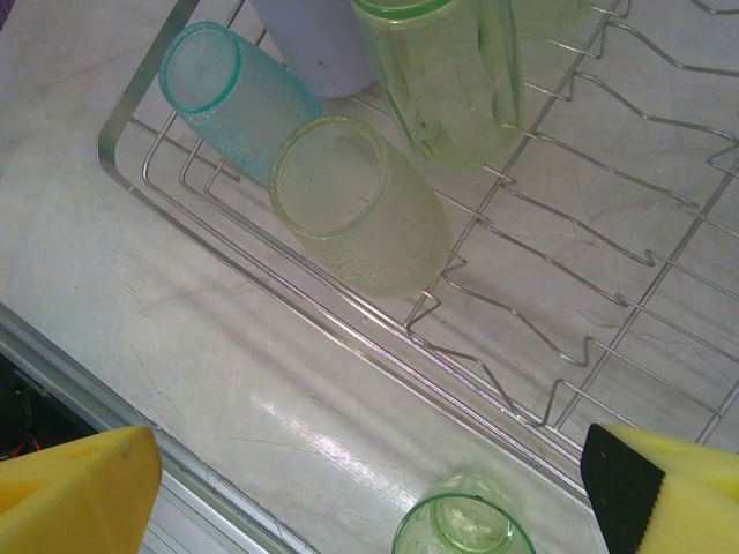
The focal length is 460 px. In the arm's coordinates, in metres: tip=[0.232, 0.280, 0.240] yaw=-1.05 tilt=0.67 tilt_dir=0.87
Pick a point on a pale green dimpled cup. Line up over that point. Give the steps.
Pale green dimpled cup: pixel (350, 196)
Going straight down, the gripper lands at: (457, 382)
Offset right in the picture: about -0.030 m
Offset up in the picture: about 0.086 m
Picture right, in the arm's axes = (cos(yaw), sin(yaw)) = (cos(-1.05), sin(-1.05)) = (0.498, -0.867)
Picture up, in the arm's axes = (-sin(yaw), cos(yaw)) = (0.867, 0.498)
Move = offset right * picture right + offset up * picture up = -0.030 * (0.498, -0.867) + 0.086 * (0.867, 0.498) = (0.060, 0.069) m
Target = tip + move = (0.232, 0.280) + (0.060, 0.069) = (0.292, 0.349) m
Length of the move = sqrt(0.060^2 + 0.069^2) = 0.091 m
Lined up to begin with (within 0.02 m)? 0.091 >= 0.02, so no
